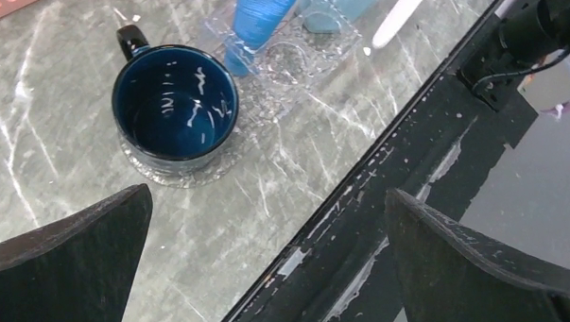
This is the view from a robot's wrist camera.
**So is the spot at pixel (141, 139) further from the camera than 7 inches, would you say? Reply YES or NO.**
YES

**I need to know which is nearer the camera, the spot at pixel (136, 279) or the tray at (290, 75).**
spot at pixel (136, 279)

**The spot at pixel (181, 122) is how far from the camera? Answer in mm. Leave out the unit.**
367

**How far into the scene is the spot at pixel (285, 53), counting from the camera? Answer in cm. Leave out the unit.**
41.6

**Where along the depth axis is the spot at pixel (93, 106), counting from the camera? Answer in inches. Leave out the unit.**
14.2

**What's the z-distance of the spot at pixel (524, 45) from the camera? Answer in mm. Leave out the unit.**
469

